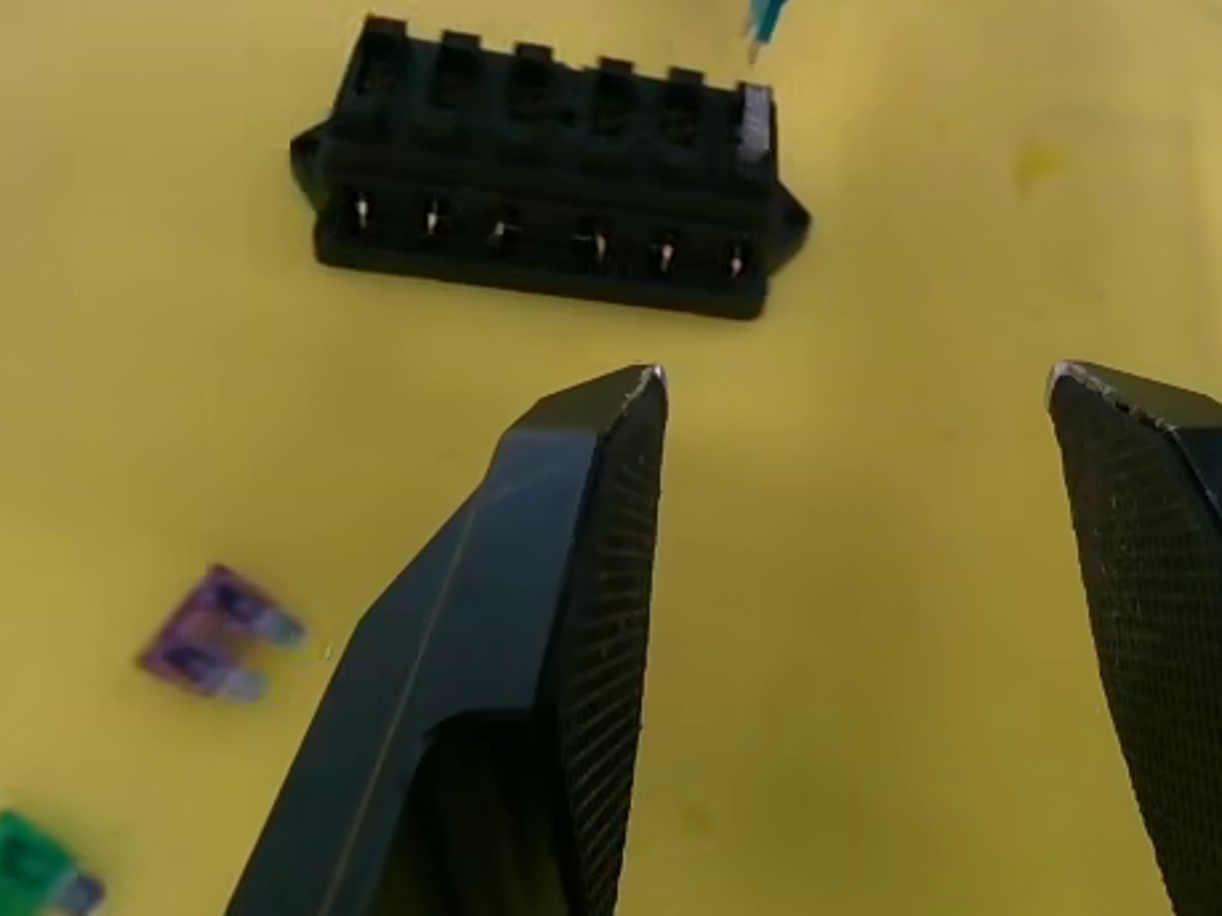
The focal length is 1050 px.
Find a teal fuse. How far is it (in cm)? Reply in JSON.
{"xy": [17, 877], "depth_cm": 13.7}
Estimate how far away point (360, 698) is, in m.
0.061
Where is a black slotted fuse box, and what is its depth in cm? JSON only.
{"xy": [467, 161], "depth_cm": 20.0}
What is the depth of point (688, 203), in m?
0.206
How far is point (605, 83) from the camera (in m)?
0.214
